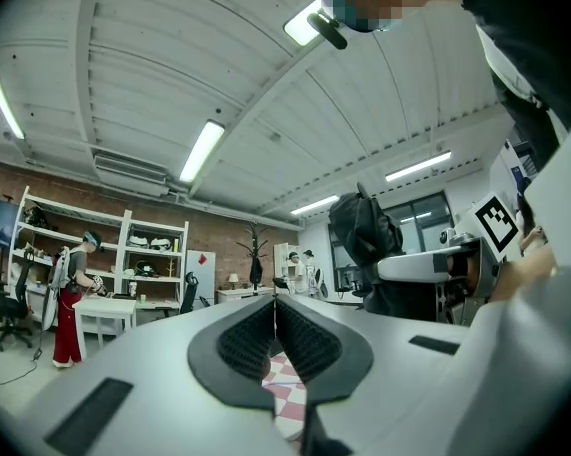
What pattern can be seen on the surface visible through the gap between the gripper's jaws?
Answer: Pink and white checks
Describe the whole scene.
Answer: A wide-angle view looks past a gripper with dark, textured jaws into a large room with a pale ribbed ceiling and bright strip lights. White shelves stand against a brick wall on the left, where someone in red trousers is by a small white table, and more people are further back. On the right are a dark bag or cloth-like shape and a black-and-white square marker.
How far is pixel (x=312, y=206) from the point seen at (x=365, y=230) (metres)?
Answer: 3.28m.
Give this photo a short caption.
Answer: Gripper's view of a busy workshop
